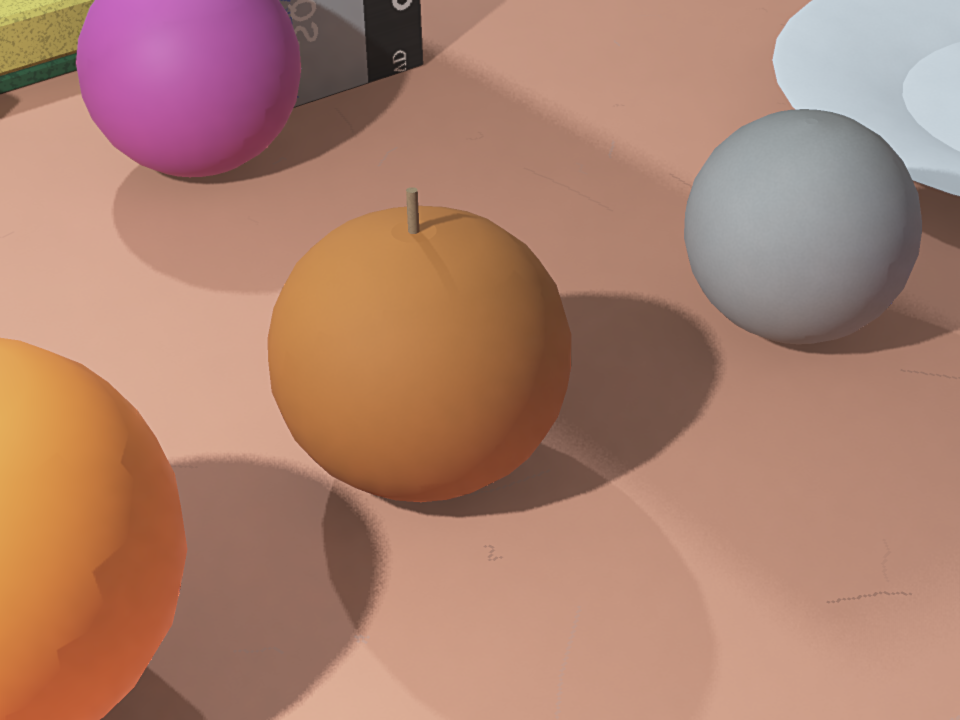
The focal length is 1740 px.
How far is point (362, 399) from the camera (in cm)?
36.5
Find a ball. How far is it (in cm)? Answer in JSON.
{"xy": [803, 226], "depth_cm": 41.4}
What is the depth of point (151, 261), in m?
0.494
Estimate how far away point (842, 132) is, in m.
0.423
